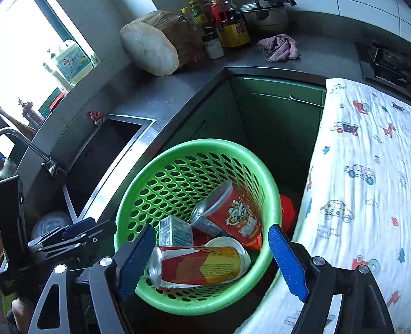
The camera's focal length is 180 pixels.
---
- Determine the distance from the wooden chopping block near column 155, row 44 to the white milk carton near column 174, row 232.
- About 61.6cm apart.
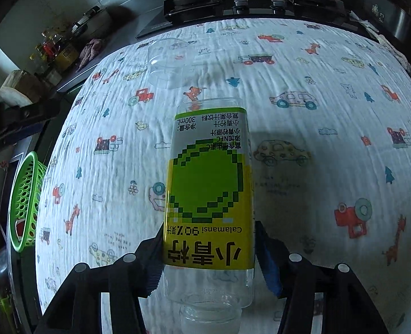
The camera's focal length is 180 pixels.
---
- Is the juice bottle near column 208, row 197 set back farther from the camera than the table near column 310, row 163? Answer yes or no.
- no
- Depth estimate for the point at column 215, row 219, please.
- Looks like 8.6cm.
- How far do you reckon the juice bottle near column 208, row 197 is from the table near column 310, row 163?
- About 10.1cm.
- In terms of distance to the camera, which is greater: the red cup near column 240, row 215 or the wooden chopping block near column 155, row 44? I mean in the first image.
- My answer is the wooden chopping block.
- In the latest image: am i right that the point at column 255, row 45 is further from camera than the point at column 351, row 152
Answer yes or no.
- yes
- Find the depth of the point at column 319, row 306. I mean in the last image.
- Estimated at 8.3cm.
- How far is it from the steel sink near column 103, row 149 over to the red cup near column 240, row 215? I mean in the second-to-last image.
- I get 66.2cm.
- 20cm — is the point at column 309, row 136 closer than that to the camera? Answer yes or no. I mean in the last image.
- yes
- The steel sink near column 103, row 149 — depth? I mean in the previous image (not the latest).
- Maybe 68.0cm.
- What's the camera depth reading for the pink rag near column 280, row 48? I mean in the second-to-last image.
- Depth: 43.1cm.
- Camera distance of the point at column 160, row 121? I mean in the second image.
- 19.3cm or so.
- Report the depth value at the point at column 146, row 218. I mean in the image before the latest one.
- About 32.2cm from the camera.
